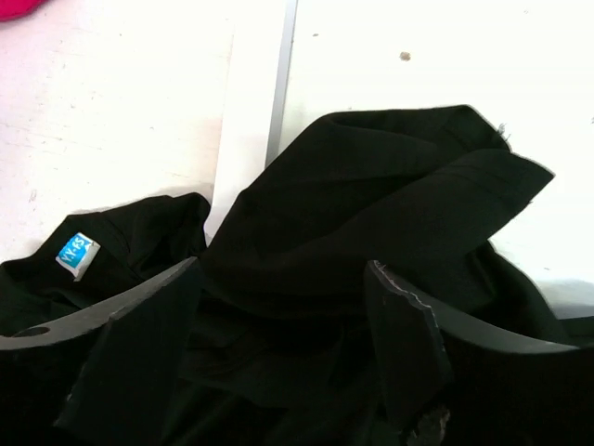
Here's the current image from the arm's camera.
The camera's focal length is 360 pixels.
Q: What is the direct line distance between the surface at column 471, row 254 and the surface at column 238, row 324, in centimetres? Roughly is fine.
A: 12 centimetres.
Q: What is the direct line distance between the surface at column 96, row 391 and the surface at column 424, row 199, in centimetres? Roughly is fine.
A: 14 centimetres.
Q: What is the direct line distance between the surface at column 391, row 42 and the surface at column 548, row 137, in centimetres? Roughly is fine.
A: 11 centimetres.
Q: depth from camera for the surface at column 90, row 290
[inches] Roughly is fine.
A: 9 inches.
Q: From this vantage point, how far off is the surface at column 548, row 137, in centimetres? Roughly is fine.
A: 21 centimetres.
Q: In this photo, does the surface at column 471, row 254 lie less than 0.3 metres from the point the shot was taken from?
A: Yes.
